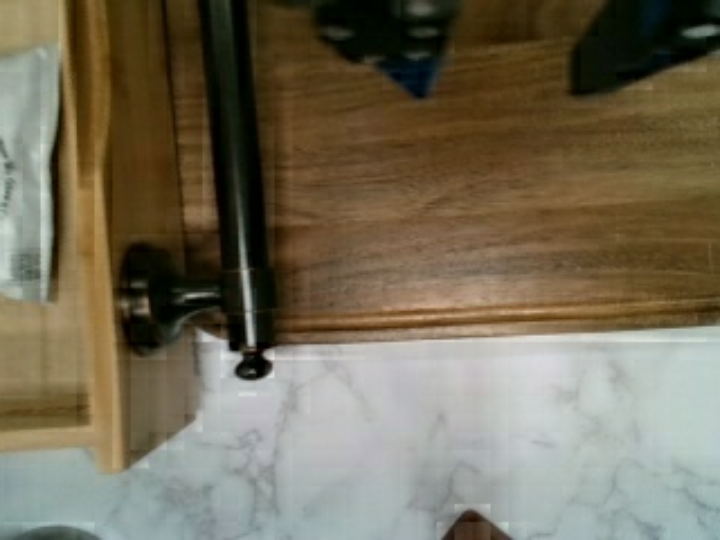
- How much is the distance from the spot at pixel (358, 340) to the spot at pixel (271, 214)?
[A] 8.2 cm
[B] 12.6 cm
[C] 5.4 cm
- [A]
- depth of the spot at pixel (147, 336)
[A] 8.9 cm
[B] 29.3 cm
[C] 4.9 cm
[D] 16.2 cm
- [B]
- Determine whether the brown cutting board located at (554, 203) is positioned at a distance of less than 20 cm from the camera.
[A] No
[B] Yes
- [A]
